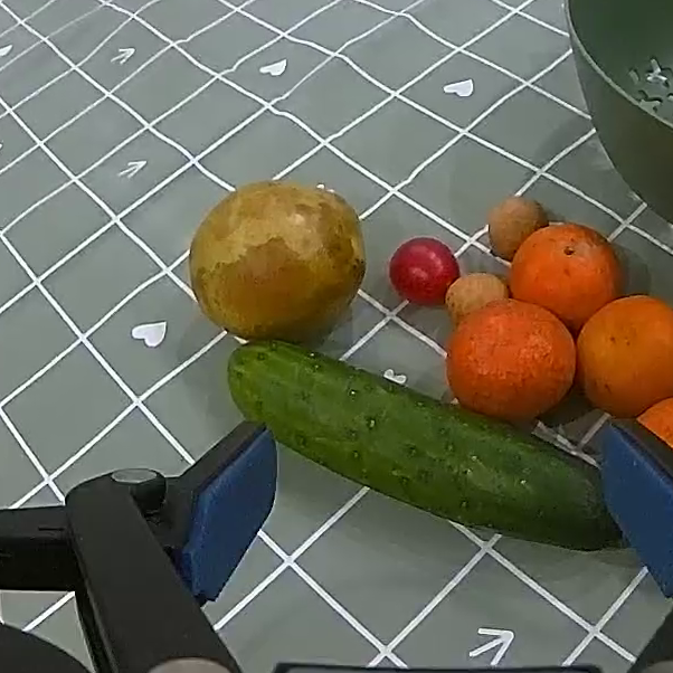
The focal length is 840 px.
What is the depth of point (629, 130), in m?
0.302
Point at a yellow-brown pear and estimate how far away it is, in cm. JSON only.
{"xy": [277, 261], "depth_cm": 29.3}
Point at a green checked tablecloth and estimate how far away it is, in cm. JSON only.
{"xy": [76, 76], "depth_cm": 46.4}
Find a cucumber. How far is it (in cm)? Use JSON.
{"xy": [423, 445], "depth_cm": 26.1}
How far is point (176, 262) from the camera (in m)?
0.363
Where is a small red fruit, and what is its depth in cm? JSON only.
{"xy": [425, 268], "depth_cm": 32.5}
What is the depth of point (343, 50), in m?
0.448
